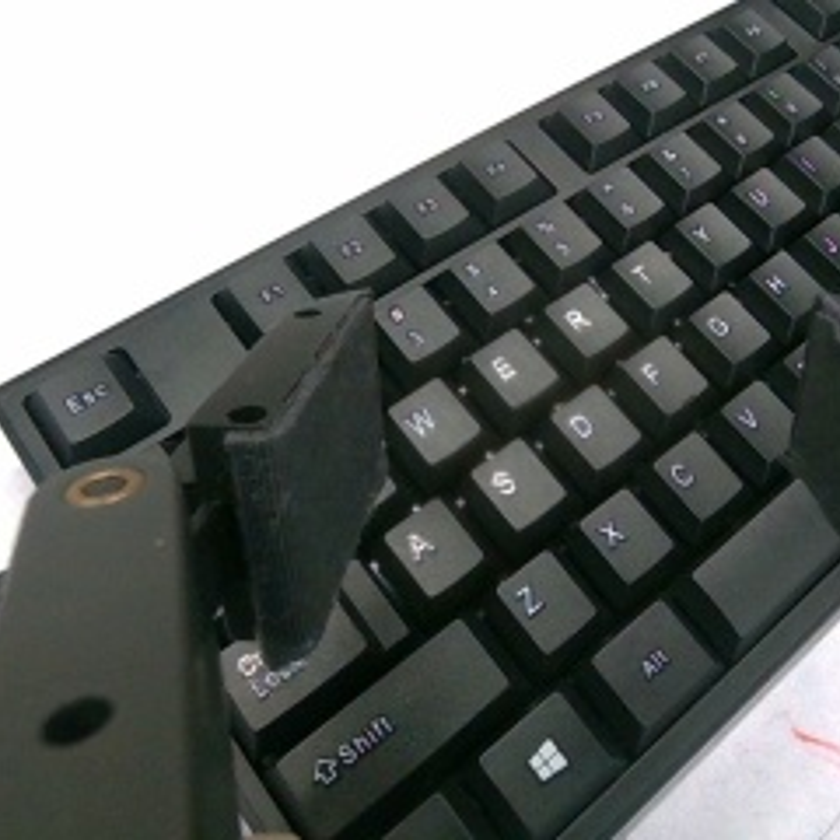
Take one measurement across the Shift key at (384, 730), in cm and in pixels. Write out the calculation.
True size ≈ 1.6 cm
Edges: (357, 697), (421, 775)
Size in the image = √((421 − 357)² + (775 − 697)²) = 101 px
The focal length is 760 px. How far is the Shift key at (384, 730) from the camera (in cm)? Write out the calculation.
Depth = focal length × true size / size in the image = 760 × 1.6 / 101 = 12.0 cm
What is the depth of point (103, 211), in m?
0.176
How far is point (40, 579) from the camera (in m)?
0.062
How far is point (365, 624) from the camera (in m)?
0.125
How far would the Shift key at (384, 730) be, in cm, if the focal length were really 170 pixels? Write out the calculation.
Depth = focal length × true size / size in the image = 170 × 1.6 / 101 = 2.7 cm
